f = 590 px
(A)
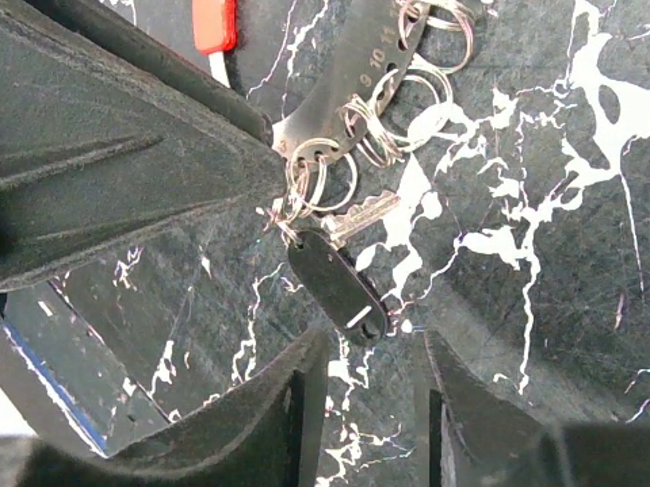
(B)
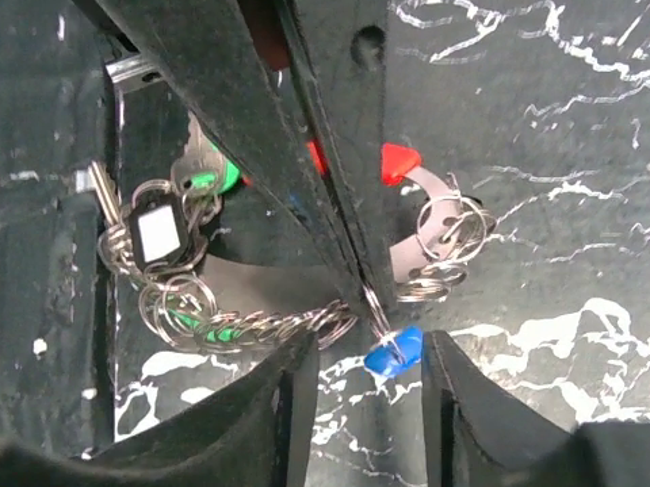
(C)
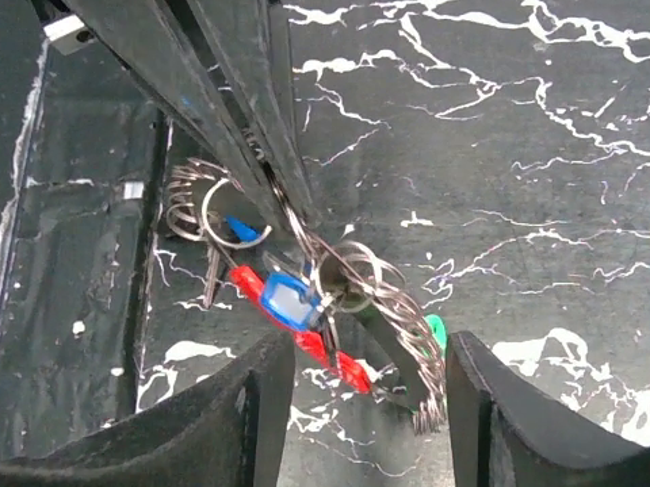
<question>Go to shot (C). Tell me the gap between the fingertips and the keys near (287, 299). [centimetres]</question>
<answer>Roughly 5.3 cm.</answer>
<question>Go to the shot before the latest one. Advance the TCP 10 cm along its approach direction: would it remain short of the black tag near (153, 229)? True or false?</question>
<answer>False.</answer>
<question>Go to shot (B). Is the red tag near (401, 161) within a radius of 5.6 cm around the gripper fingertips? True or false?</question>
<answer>False.</answer>
